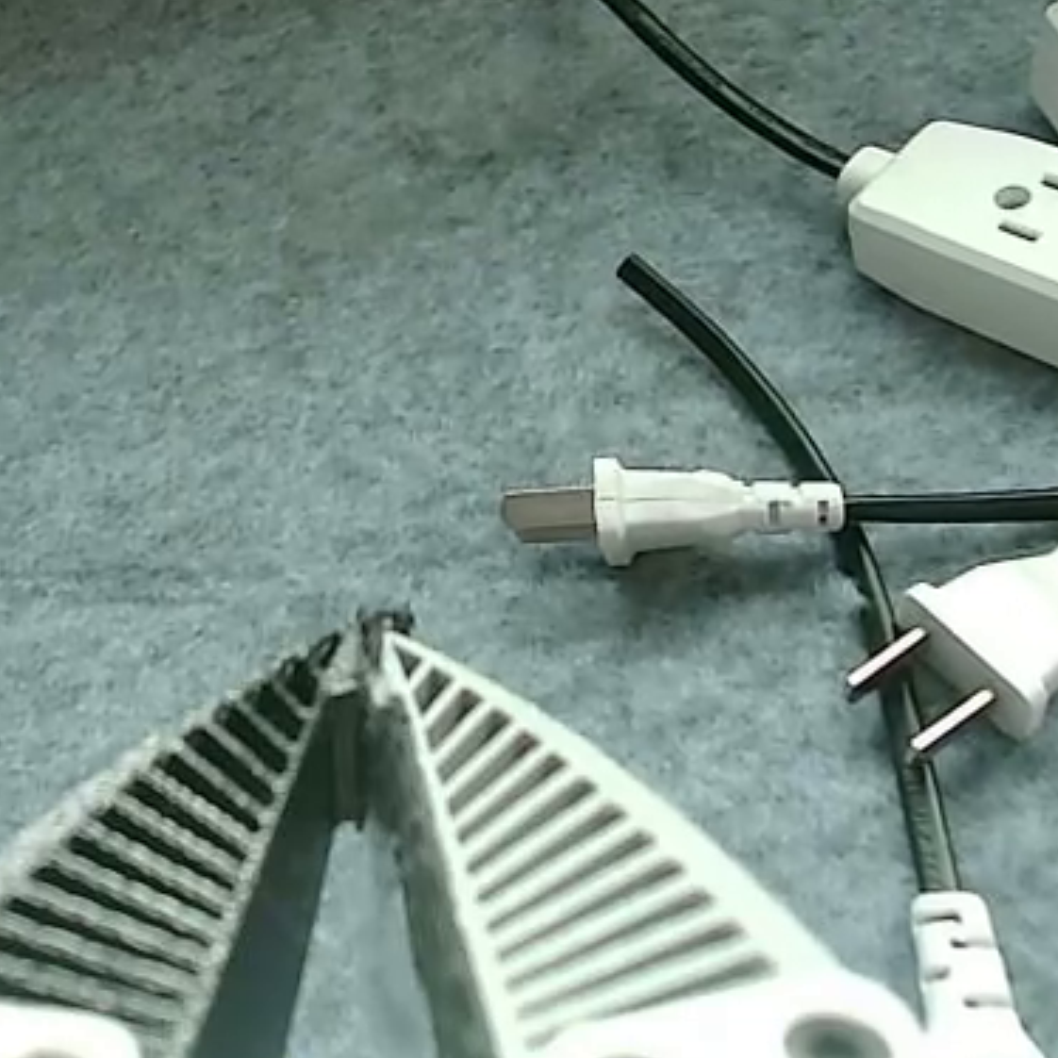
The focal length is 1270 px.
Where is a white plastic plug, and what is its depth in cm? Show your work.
Position in the image: (1042, 247)
Edges: (979, 331), (1040, 143)
Apparent span = sqrt((1040 - 979)^2 + (331 - 143)^2) = 198 px
Actual span ≈ 3.4 cm
Distance from the camera = focal length * actual span / apparent span = 1270 * 3.4 / 198 = 21.8 cm
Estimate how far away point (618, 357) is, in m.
0.243
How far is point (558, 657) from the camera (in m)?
0.208
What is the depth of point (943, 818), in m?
0.174
